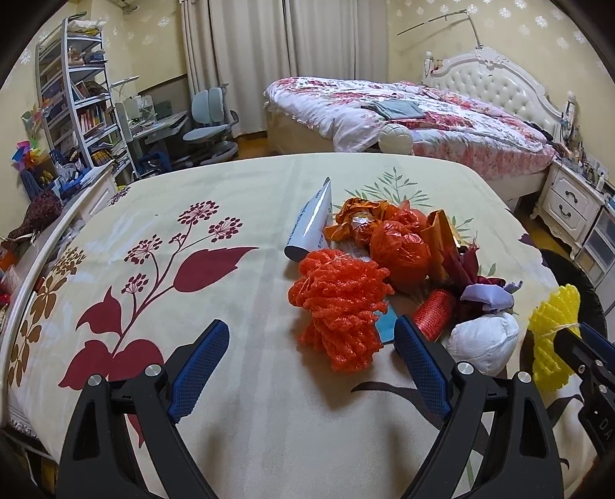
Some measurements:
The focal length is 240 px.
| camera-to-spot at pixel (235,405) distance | 119mm |
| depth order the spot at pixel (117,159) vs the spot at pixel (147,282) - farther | the spot at pixel (117,159) |
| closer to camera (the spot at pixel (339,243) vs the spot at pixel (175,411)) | the spot at pixel (175,411) |
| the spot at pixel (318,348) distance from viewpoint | 140mm |
